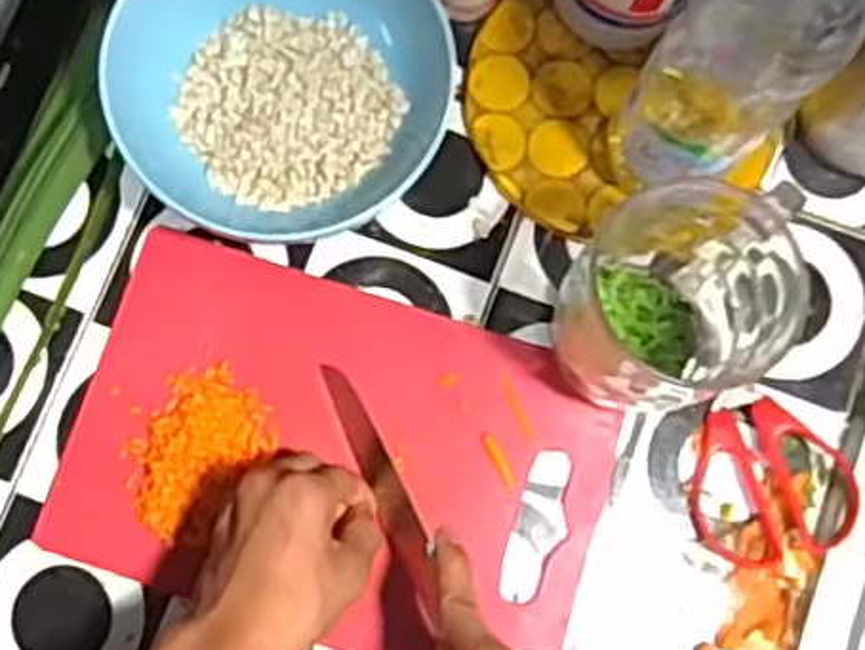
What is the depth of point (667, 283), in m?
0.472
